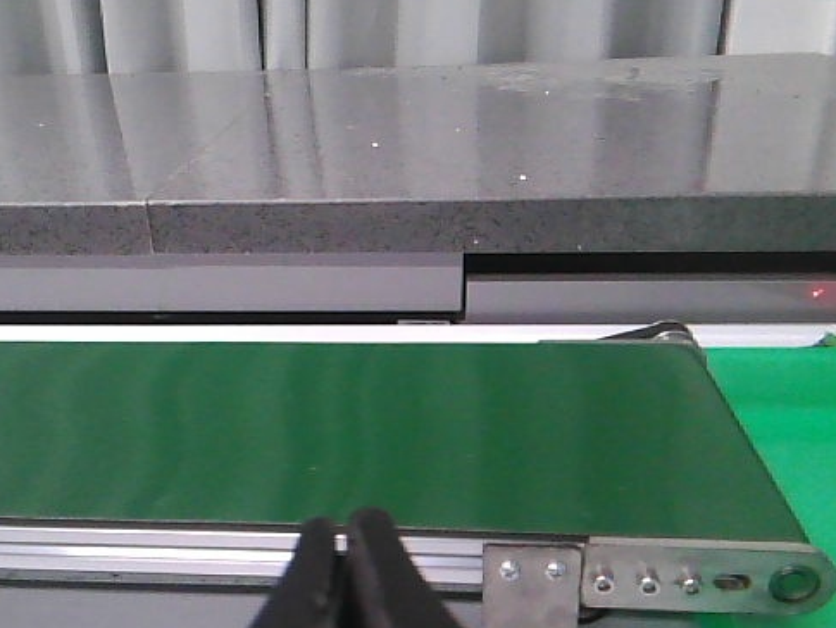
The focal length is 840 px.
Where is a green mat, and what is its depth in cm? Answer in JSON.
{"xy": [809, 454], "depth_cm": 43.5}
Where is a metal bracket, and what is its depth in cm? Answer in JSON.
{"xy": [533, 609], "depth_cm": 29.8}
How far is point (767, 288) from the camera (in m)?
0.57
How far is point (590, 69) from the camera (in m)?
0.95
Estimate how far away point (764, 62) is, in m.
0.94
